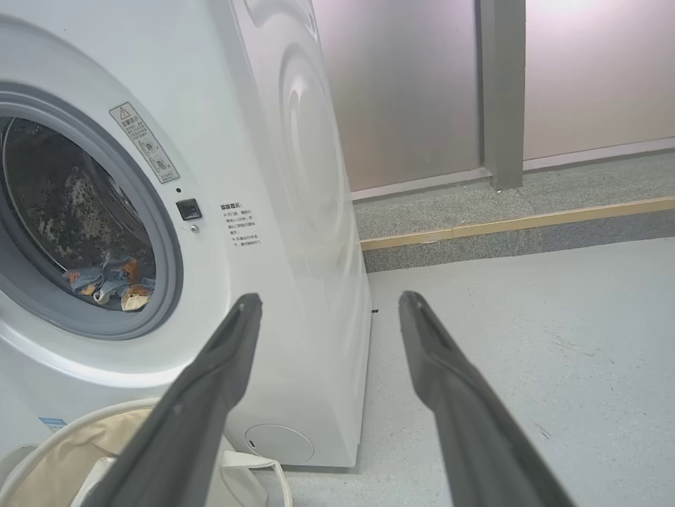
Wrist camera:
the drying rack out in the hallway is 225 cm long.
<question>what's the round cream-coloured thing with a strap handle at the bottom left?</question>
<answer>a laundry basket</answer>
<question>Camera distance of point (129,405)? Tell me briefly.</question>
<answer>The depth is 52 centimetres.</answer>
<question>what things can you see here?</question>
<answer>washing machine, clothes, laundry basket, gripper fingers, ledge, floor</answer>
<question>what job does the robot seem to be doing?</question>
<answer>it looks like it's moving laundry between the washing machine and a basket.</answer>
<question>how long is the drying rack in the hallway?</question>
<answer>the drying rack in the hallway is 225 cm long.</answer>
<question>Check which of point (513,63) and point (427,449) is farther from the camera. Tell me briefly.</question>
<answer>Point (513,63) is more distant.</answer>
